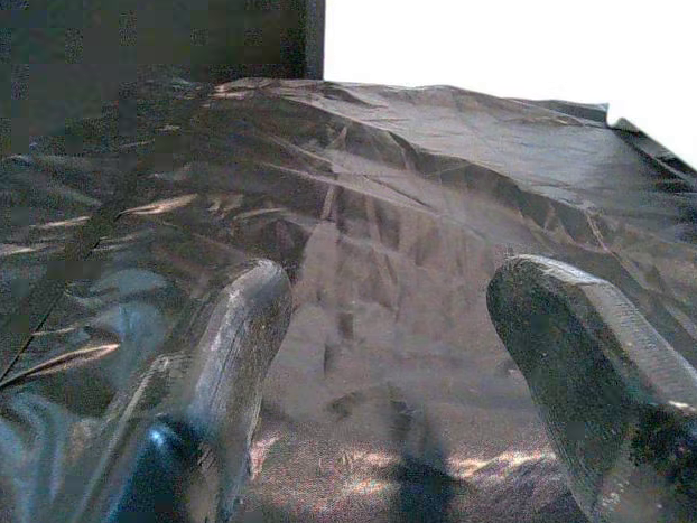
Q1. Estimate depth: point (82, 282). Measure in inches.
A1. The depth is 8.9in.

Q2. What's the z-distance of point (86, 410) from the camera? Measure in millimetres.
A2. Looks like 161mm.

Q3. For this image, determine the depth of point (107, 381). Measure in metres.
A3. Point (107, 381) sits about 0.173m away.

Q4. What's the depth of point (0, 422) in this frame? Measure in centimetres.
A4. Maybe 15.8cm.

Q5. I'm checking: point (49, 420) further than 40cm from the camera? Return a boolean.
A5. False

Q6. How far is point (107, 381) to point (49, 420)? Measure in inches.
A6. Around 0.8in.

